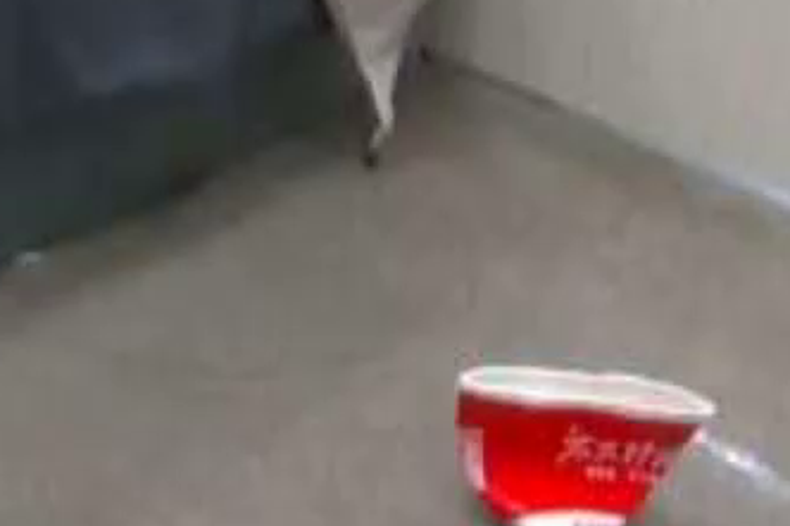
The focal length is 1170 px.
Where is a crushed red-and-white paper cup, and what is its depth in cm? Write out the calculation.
Position in the image: (581, 453)
Endpoints: (459, 457), (668, 473)
Size in pixels = sqrt((668 - 459)^2 + (473 - 457)^2) = 210 px
Real size ≈ 13.2 cm
Distance = focal length * real size / size in pixels = 1170 * 13.2 / 210 = 73.5 cm
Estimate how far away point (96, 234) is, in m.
0.980
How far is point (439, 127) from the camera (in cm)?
122.9
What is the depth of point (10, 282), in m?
0.912
